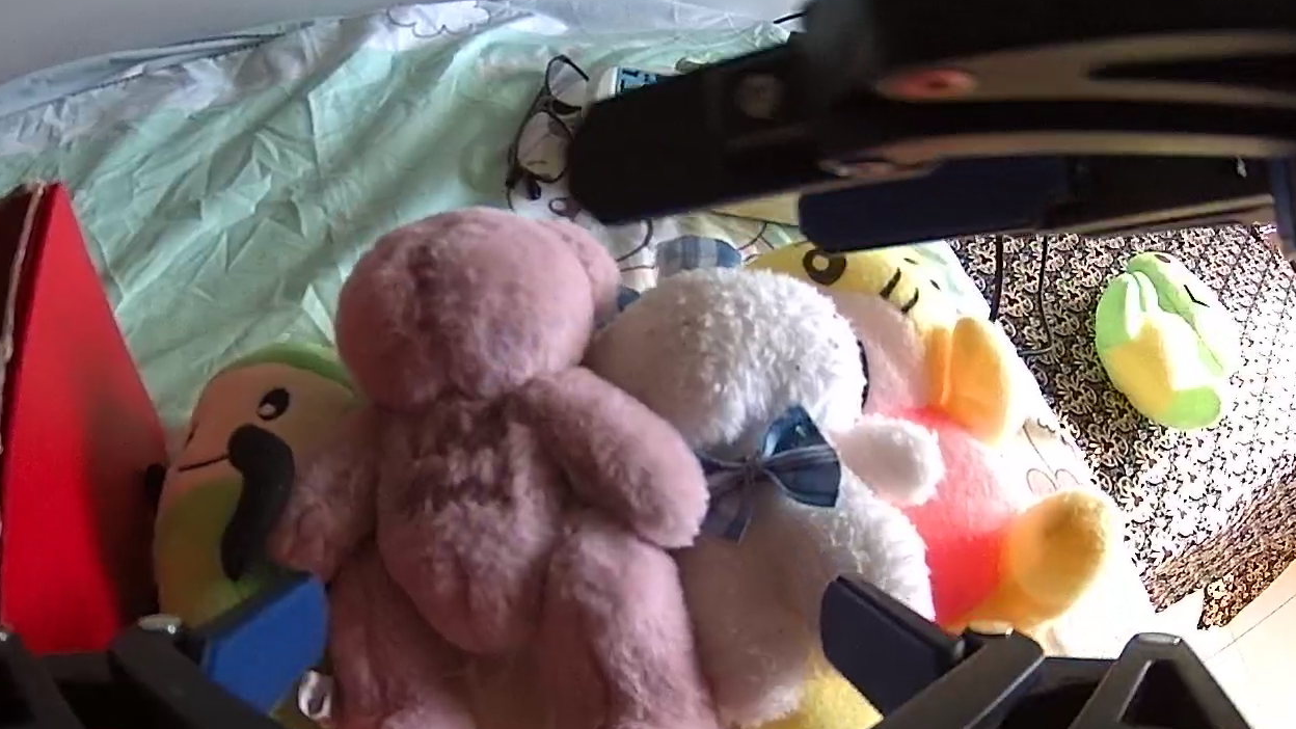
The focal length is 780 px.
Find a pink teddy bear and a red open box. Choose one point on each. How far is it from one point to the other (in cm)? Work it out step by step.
Pink teddy bear: at (496, 451), depth ~ 16.6 cm
Red open box: at (39, 388), depth ~ 14.7 cm
Gap across the image ~ 10.8 cm
Depth gap = 16.6 - 14.7 = 1.9 cm
Total distance = sqrt(gap across the image**2 + depth gap**2) = sqrt(10.8**2 + 1.9**2) = 11.0 cm
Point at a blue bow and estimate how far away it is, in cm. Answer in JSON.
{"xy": [777, 430], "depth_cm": 18.4}
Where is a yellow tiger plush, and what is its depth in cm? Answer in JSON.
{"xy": [964, 368], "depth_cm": 23.0}
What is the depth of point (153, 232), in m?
0.344
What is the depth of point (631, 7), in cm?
52.0
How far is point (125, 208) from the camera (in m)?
0.352
